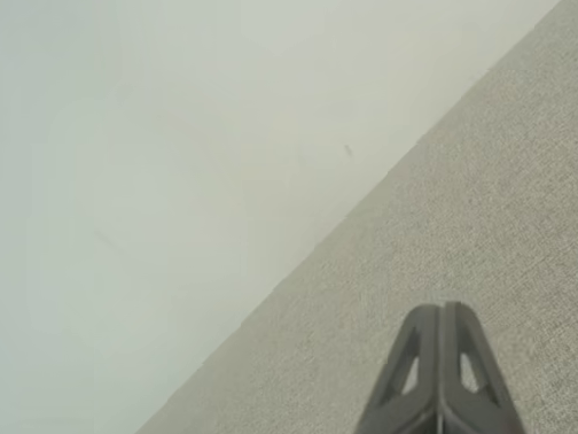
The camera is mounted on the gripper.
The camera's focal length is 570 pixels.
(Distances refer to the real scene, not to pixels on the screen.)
The estimated distance from point (545, 416) to point (55, 254) is 621 millimetres.
Along the camera's viewing axis, point (545, 416) is 182 millimetres out.
Looking through the camera, point (146, 237) is about 698 millimetres away.
